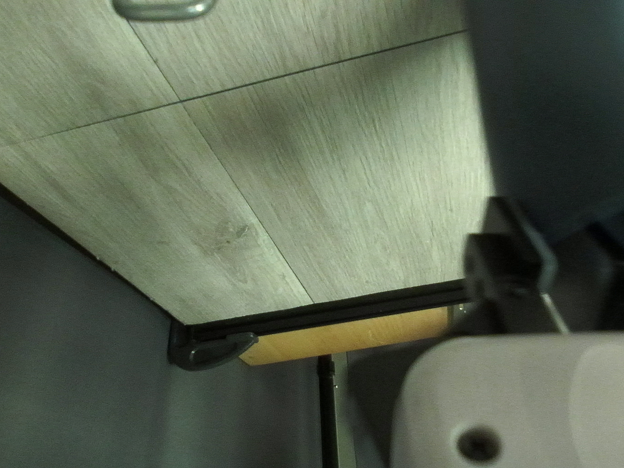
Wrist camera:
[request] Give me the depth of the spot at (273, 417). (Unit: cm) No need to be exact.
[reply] The spot at (273, 417) appears at a camera distance of 69cm.
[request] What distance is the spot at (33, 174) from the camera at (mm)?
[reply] In camera coordinates, the spot at (33, 174) has a depth of 338mm.
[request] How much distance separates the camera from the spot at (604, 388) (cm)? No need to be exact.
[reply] Seen from the camera, the spot at (604, 388) lies at a depth of 7cm.
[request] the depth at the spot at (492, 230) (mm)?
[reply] From the viewpoint of this photo, the spot at (492, 230) is 141mm away.
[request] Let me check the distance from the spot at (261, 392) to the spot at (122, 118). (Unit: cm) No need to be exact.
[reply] distance from the spot at (261, 392) to the spot at (122, 118) is roughly 49cm
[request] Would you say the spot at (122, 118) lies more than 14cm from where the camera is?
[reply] Yep.
